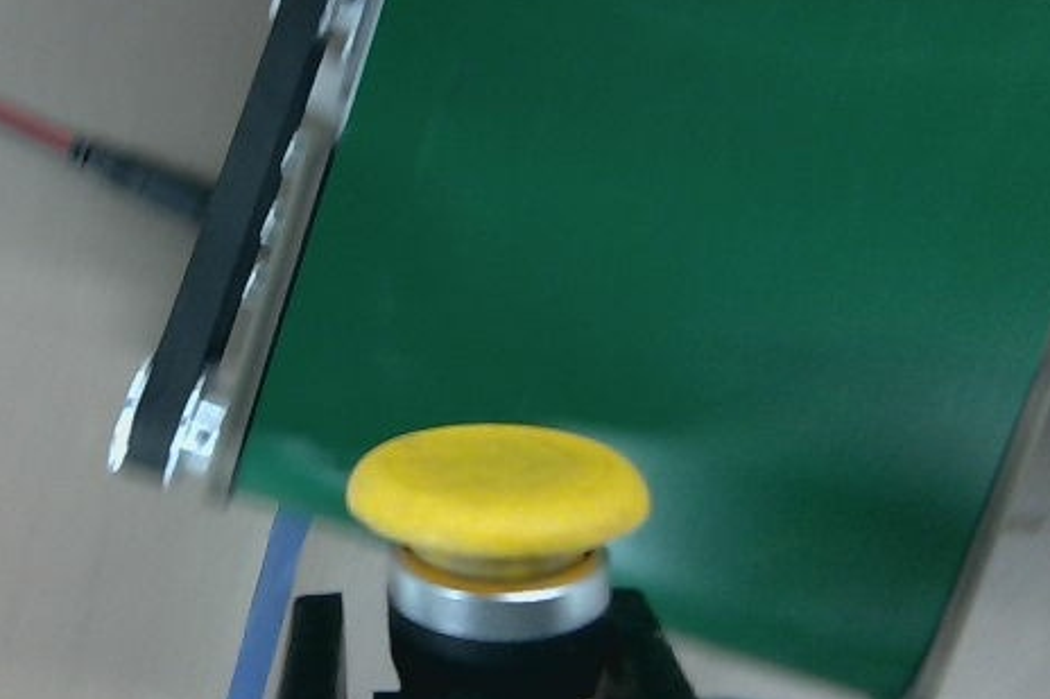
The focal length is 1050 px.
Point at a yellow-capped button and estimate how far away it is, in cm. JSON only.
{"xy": [480, 496], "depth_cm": 13.2}
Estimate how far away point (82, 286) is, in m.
0.30
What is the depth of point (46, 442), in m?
0.30
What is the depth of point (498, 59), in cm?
21.5
